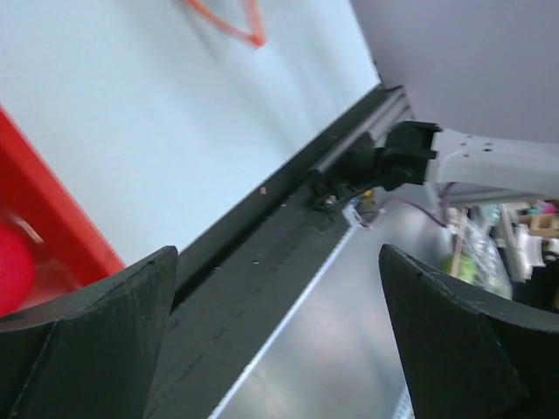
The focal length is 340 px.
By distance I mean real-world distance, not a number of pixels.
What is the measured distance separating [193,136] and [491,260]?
2.778ft

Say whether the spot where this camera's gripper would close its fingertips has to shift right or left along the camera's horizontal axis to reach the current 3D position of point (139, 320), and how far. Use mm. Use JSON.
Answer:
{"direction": "left", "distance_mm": 43}

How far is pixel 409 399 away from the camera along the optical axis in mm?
642

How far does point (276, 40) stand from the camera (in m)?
0.493

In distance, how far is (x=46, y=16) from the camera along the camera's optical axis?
29.1 cm

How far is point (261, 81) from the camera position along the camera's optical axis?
46.5 centimetres

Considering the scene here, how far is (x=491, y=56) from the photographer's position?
63.6cm

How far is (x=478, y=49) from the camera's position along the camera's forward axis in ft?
2.102

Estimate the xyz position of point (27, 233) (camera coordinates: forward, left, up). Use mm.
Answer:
(249, 186, -19)

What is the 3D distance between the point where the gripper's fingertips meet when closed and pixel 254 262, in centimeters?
28.4

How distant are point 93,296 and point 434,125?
484 mm

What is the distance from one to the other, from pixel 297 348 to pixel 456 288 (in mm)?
404

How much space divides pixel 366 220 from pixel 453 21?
0.413 metres

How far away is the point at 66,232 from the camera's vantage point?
0.766ft

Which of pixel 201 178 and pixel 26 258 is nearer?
pixel 26 258

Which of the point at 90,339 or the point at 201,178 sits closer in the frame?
the point at 90,339

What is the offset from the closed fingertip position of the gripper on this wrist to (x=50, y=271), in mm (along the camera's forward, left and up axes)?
(116, 179, -32)

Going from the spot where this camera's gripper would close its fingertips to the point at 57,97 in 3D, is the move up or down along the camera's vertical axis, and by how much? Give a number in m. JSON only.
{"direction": "up", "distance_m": 0.113}

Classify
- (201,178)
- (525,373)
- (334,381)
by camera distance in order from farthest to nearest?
(334,381) > (201,178) > (525,373)

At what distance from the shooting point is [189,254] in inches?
14.58

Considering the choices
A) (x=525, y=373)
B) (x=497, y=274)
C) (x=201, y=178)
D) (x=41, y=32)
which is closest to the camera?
(x=525, y=373)

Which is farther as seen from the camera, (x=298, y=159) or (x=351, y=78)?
(x=351, y=78)

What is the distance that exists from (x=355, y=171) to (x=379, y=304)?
0.245 m

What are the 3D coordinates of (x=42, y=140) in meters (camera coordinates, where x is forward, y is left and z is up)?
(0.281, 0.198, 0.057)

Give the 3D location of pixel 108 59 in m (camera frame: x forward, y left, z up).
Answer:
(0.325, 0.164, 0.142)

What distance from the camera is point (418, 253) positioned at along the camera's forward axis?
73.1 centimetres

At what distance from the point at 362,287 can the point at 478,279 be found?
1.260 ft
